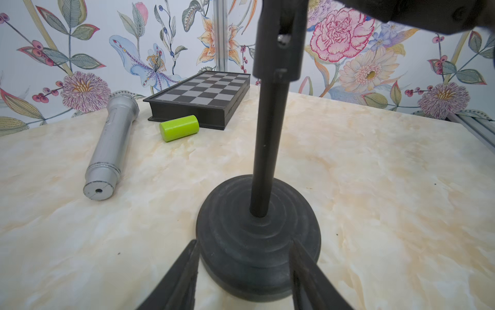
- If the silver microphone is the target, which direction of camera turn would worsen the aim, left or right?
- right
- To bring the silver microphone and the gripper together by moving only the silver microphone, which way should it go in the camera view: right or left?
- right
